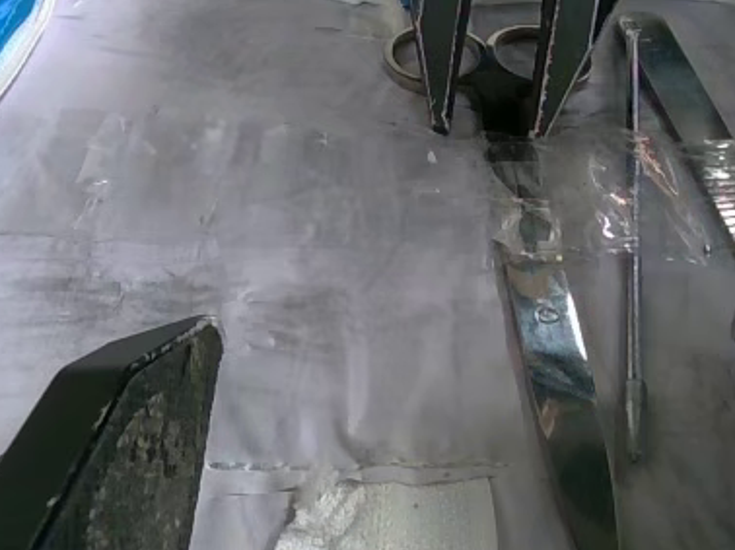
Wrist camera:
**Can you tell how far the thin probe @ [634, 280] is from the camera? (Unit: cm)**
~11.9 centimetres.

**What depth would a depth sensor at the camera report for point [654, 321]? (Unit: cm)**
~11.4 centimetres.

**Can you tell me which is farther away, point [339, 473] or point [475, 271]?**
Point [475, 271].

